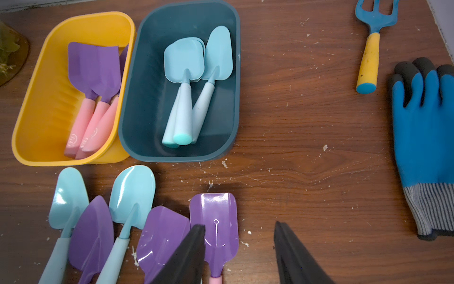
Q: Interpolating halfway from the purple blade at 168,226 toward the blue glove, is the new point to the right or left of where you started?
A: right
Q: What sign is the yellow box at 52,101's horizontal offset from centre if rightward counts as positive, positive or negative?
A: negative
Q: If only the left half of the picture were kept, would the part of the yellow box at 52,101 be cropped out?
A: no
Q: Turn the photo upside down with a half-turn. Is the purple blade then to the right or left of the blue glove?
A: right
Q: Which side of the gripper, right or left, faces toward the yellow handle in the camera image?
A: right
